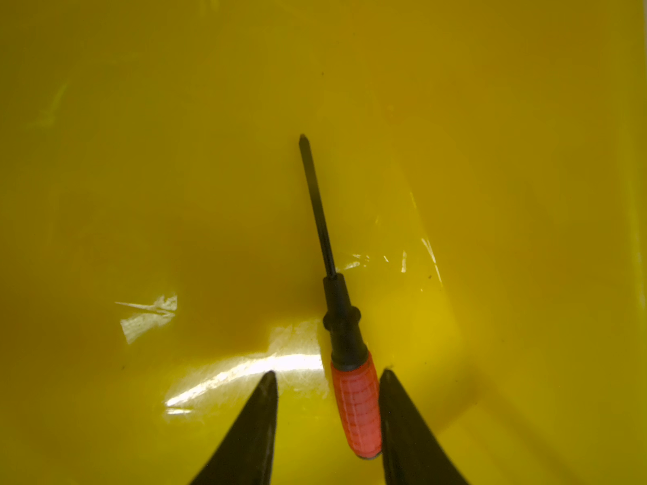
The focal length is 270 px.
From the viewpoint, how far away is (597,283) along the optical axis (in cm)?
6.3

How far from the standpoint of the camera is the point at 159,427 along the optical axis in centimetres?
10.7

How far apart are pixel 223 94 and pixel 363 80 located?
0.158ft

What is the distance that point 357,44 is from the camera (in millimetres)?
92

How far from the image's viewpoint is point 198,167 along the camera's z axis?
0.090 meters

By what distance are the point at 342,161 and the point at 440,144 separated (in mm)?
34

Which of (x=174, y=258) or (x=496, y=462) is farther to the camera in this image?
(x=496, y=462)

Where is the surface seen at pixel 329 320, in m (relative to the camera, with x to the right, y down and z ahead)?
(0.002, 0.027, 0.102)

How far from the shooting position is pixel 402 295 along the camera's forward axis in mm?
124

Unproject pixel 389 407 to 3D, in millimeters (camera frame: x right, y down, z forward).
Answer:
(20, 47, 83)

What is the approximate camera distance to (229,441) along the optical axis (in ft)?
0.220

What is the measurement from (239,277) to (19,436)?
0.257 ft

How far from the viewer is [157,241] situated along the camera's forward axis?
0.303ft

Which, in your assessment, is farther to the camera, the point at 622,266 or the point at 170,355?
the point at 170,355

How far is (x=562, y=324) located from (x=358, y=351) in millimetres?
64

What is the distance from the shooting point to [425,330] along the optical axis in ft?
0.432

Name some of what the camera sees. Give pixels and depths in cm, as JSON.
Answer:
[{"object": "orange handle", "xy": [357, 407], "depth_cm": 10.6}]

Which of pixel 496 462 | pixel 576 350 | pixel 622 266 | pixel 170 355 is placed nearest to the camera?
pixel 622 266
